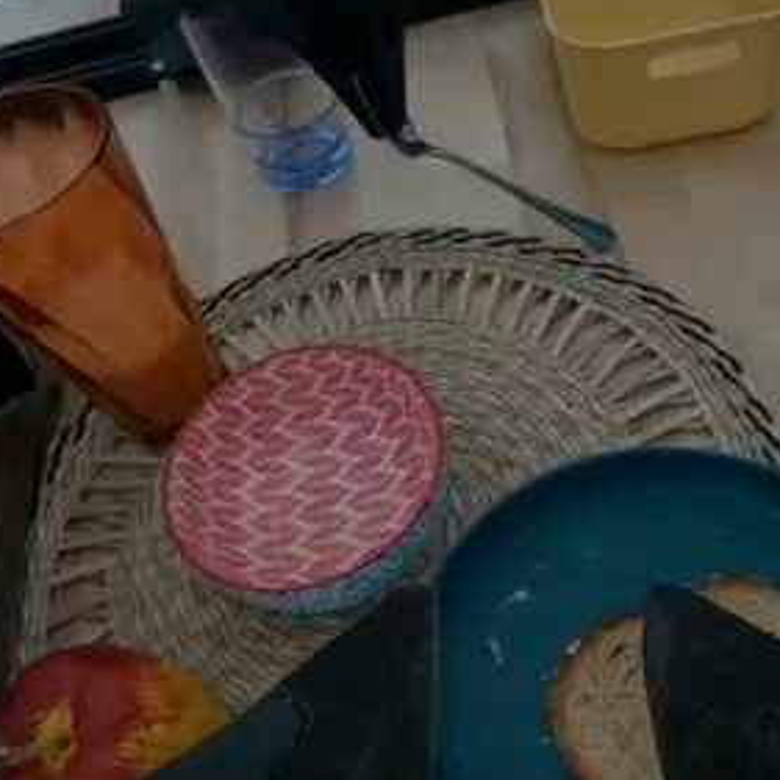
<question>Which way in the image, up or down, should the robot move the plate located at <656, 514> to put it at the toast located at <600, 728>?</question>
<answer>down</answer>
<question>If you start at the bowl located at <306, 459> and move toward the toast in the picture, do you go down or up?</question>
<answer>down</answer>
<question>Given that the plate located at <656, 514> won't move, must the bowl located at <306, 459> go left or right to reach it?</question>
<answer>right</answer>
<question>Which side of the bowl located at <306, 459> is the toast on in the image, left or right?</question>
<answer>right</answer>
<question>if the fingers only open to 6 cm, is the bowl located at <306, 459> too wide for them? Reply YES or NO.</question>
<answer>YES.</answer>
